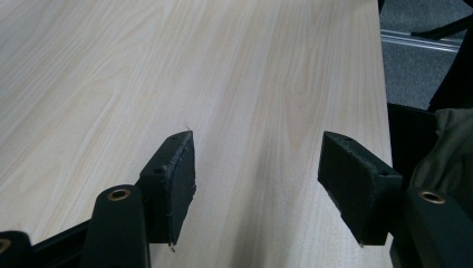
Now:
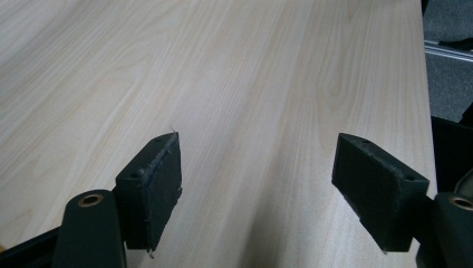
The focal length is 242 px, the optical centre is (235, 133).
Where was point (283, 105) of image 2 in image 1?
[255, 107]
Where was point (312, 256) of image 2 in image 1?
[285, 242]
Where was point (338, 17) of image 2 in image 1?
[303, 20]
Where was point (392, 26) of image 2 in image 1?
[352, 26]
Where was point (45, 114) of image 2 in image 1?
[27, 131]
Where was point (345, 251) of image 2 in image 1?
[313, 235]
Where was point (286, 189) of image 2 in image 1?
[259, 184]
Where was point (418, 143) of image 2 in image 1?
[377, 133]
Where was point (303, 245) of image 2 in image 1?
[276, 232]
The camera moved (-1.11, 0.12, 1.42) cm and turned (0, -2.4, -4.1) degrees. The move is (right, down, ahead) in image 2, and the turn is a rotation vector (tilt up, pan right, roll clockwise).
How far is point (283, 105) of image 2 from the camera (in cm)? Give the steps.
In image 1: (255, 107)
Lens distortion: small
Corrected for the turn = (255, 107) rotated by (0, 2.4, 4.1) degrees = (267, 109)
Shift in x = 267 - 283 = -16 px
Pixels from centre = 267 - 235 = 32 px
Depth = (focal length × move right - pixels from centre × move ahead) / shift = (242 × (-1.11) - 32 × 1.42) / (-16) = (-268.62 - 45.44) / (-16) = -314.06 / (-16) = 19.6 cm
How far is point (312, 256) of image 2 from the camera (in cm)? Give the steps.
In image 1: (285, 242)
Lens distortion: small
Corrected for the turn = (285, 242) rotated by (0, 2.4, 4.1) degrees = (288, 247)
Shift in x = 288 - 312 = -24 px
Pixels from centre = 288 - 235 = 53 px
Depth = (focal length × move right - pixels from centre × move ahead) / shift = (242 × (-1.11) - 53 × 1.42) / (-24) = (-268.62 - 75.26) / (-24) = -343.88 / (-24) = 14.3 cm
